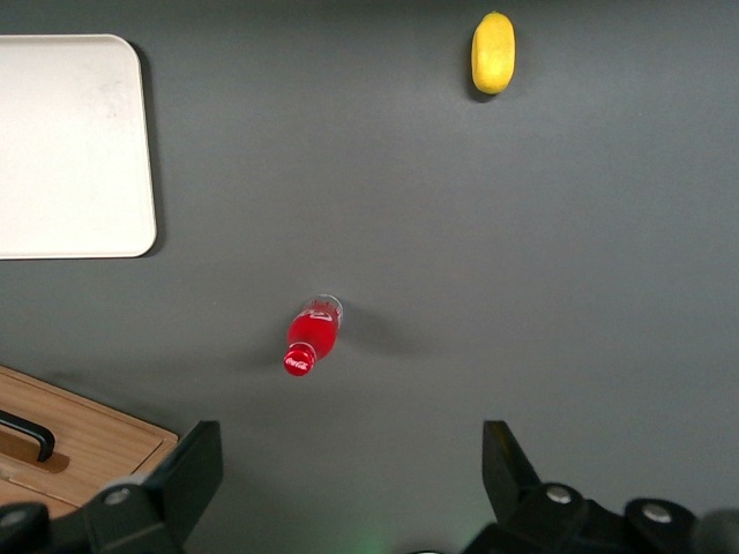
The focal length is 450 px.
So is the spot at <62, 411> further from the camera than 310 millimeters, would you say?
yes
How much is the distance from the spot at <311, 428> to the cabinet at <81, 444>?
roughly 285 millimeters
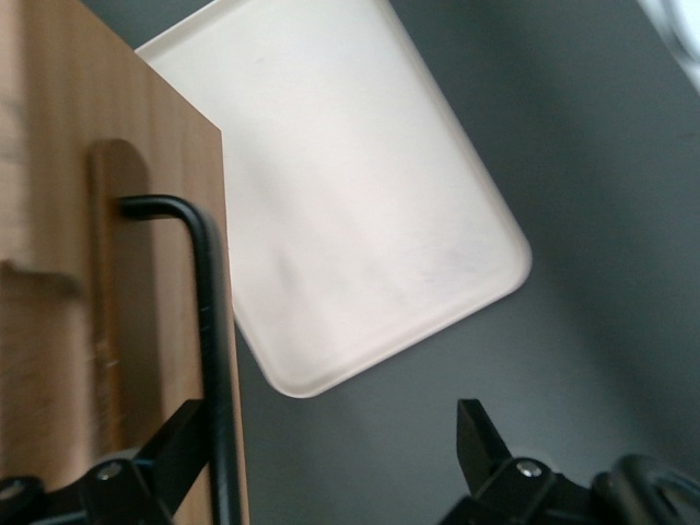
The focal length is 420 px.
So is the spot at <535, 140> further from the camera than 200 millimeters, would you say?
yes
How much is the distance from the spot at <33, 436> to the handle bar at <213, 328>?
roughly 56 millimeters
